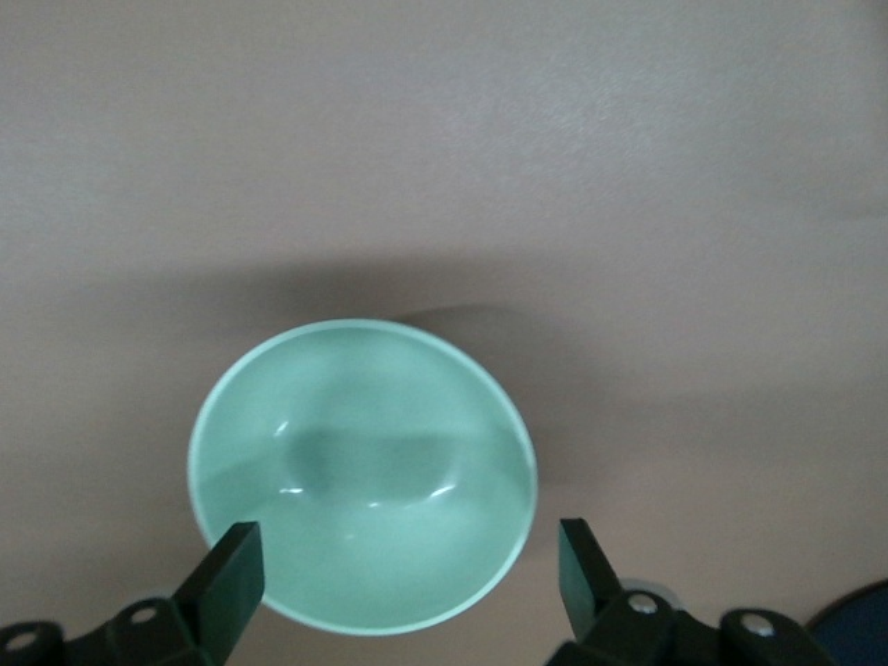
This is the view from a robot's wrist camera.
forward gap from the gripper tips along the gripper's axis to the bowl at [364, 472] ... 0.089 meters.
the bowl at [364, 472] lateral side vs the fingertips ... Left.
